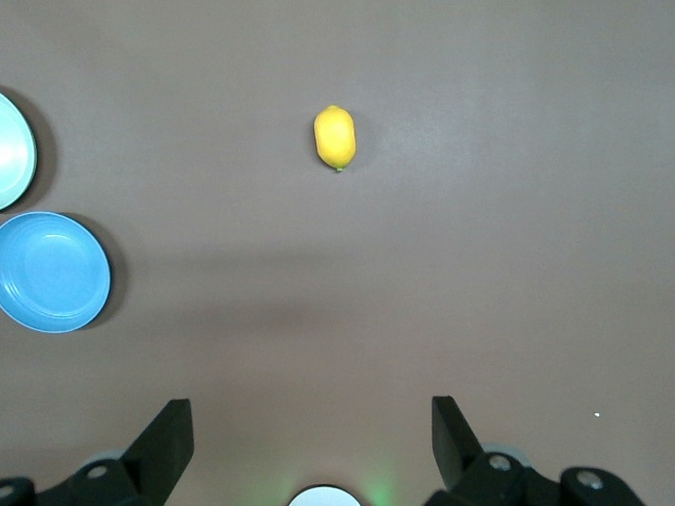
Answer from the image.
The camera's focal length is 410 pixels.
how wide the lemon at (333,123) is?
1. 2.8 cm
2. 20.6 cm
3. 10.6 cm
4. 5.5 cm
4.
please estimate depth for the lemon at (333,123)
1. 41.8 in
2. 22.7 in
2.
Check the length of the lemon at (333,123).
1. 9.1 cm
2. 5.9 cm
1.
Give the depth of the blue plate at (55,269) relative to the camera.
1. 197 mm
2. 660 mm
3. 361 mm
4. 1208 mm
2.
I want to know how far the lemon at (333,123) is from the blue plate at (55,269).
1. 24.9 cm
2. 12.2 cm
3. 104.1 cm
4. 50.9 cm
4.
